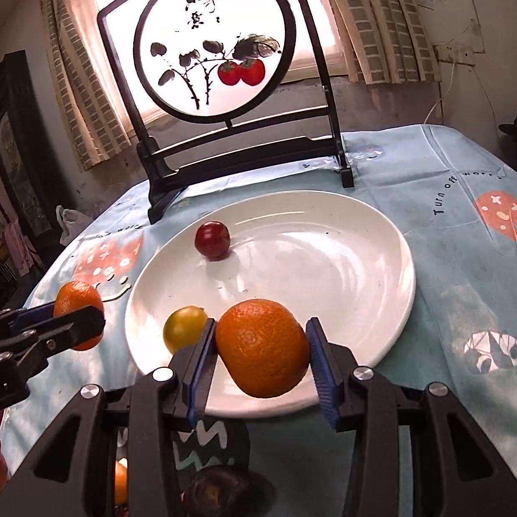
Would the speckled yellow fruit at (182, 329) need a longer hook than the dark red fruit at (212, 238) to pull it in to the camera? no
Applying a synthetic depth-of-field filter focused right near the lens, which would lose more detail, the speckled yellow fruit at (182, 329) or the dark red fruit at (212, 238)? the dark red fruit
